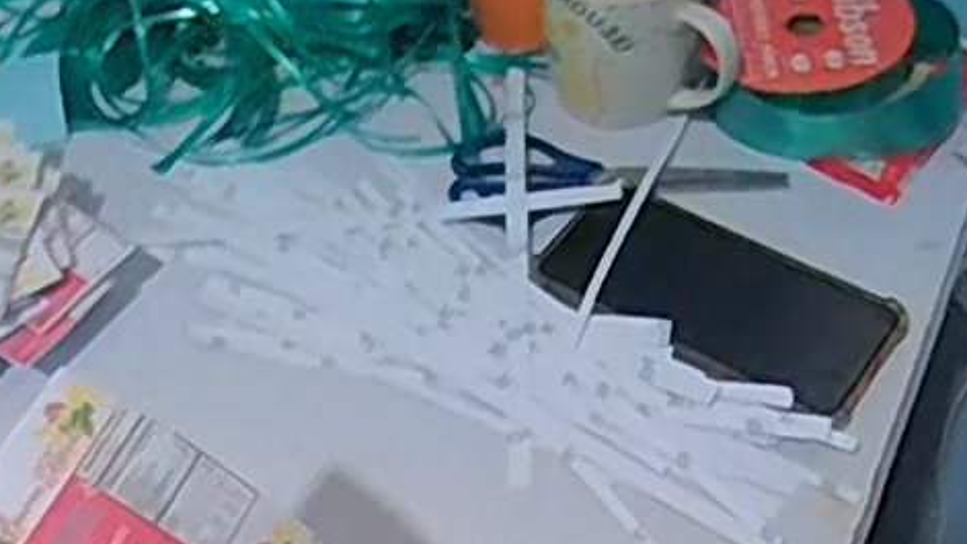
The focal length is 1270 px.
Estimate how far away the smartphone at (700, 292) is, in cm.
60.1
